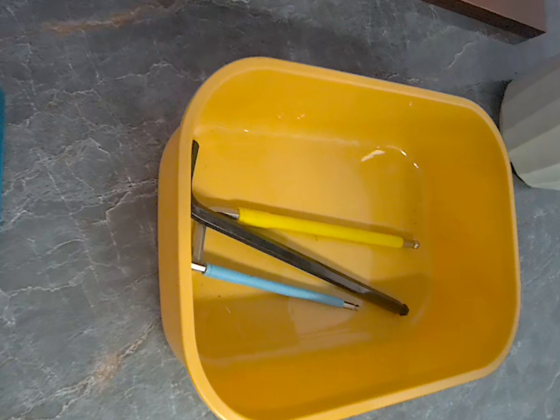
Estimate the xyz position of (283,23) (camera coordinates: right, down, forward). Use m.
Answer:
(0.001, -0.119, 0.293)

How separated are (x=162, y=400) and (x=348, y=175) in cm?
18.4

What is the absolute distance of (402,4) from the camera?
14.38 inches

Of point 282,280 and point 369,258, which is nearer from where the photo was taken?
point 282,280

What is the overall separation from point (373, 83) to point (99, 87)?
0.487ft

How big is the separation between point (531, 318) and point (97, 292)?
40.3 cm

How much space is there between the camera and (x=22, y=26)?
0.198m

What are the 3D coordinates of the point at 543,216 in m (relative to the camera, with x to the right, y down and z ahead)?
(0.258, 0.007, 0.467)

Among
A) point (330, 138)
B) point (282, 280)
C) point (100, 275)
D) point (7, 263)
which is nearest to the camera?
point (7, 263)

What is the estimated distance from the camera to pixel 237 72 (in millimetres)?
193

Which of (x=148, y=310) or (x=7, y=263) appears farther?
(x=148, y=310)

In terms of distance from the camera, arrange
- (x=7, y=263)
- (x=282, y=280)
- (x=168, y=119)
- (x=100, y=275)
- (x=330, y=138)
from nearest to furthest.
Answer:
(x=7, y=263) → (x=100, y=275) → (x=168, y=119) → (x=282, y=280) → (x=330, y=138)

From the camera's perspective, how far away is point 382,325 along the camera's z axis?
0.316 meters

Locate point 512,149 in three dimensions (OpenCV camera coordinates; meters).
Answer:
(0.207, -0.052, 0.422)

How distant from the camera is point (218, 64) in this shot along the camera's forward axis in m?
0.262

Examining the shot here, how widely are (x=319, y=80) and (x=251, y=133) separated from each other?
0.060m

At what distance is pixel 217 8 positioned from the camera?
0.868 feet

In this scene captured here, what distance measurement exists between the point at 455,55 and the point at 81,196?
340 mm

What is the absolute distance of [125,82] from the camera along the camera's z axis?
227mm

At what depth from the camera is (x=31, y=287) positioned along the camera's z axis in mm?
193

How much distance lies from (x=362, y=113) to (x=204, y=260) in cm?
13.0

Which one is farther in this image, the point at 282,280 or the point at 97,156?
the point at 282,280

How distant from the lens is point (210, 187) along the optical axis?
9.75 inches
